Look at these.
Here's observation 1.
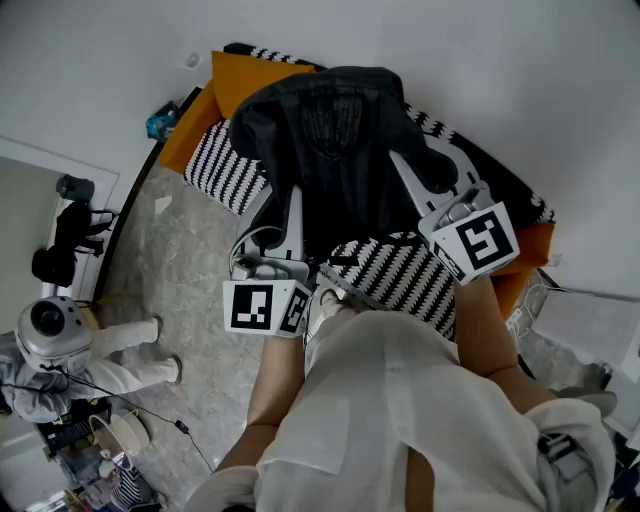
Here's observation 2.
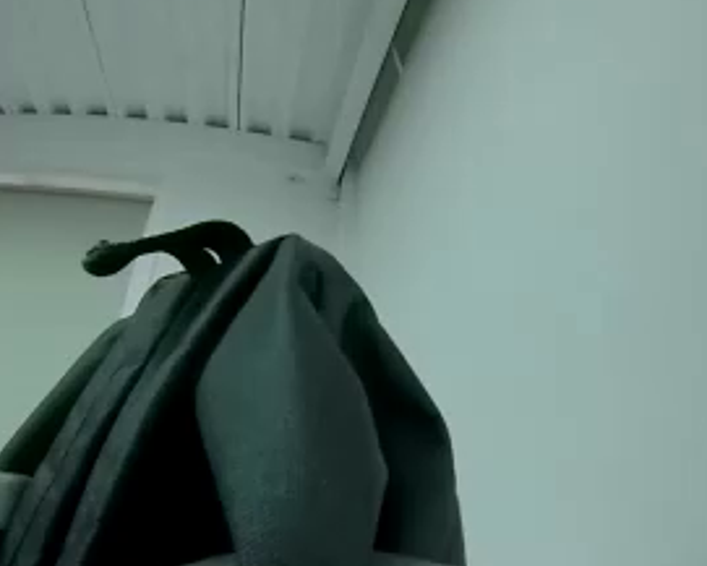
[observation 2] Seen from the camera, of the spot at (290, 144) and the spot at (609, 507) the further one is the spot at (290, 144).
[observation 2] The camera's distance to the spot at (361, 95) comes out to 1.65m.
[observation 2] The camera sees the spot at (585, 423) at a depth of 0.45m.
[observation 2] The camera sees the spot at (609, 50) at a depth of 0.53m.
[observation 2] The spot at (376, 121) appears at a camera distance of 1.84m.
